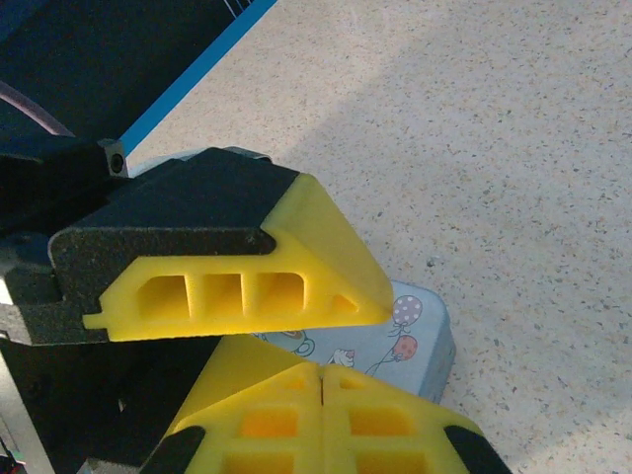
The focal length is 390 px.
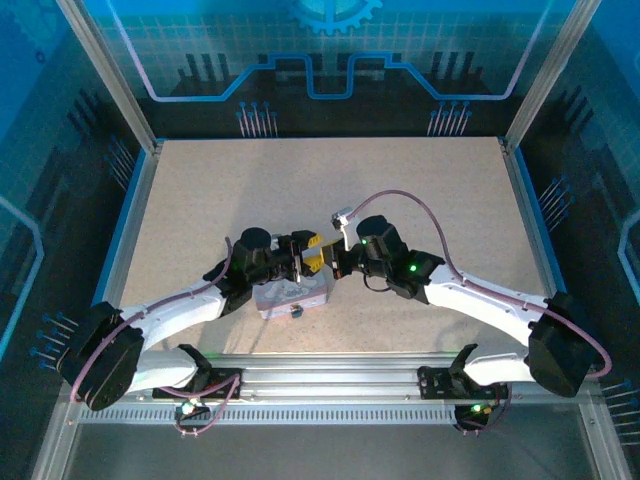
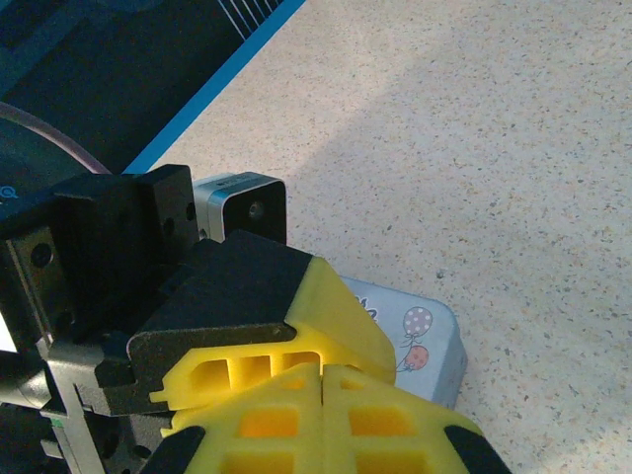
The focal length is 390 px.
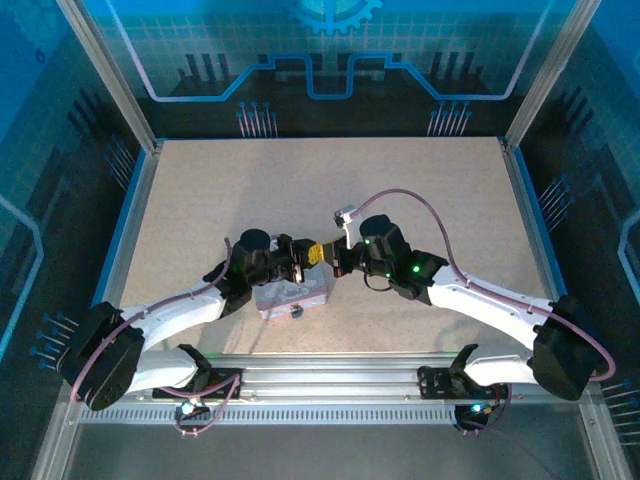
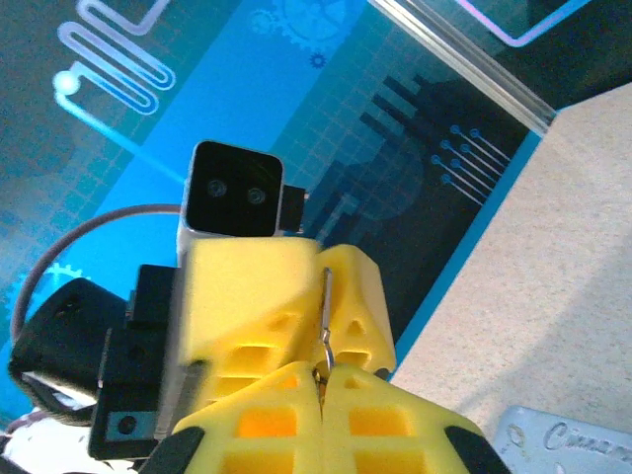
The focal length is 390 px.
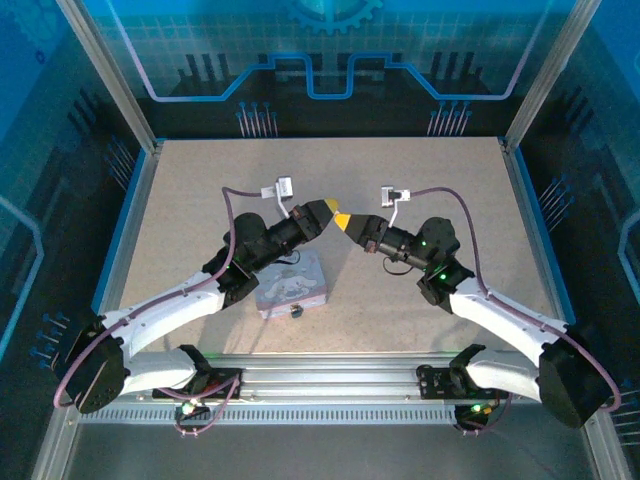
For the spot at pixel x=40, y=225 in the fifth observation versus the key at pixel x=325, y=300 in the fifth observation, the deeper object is the spot at pixel x=40, y=225 in the fifth observation.
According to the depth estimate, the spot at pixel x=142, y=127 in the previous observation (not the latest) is 70 centimetres from the camera.
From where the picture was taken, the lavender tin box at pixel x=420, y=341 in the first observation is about 19 centimetres away.
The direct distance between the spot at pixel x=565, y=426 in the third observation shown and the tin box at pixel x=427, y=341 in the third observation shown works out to 10 centimetres.
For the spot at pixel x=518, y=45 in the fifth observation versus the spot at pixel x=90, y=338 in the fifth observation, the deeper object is the spot at pixel x=518, y=45 in the fifth observation.
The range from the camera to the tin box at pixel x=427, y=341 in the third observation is 20 centimetres.
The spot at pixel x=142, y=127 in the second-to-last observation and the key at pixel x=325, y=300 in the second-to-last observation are 72 centimetres apart.
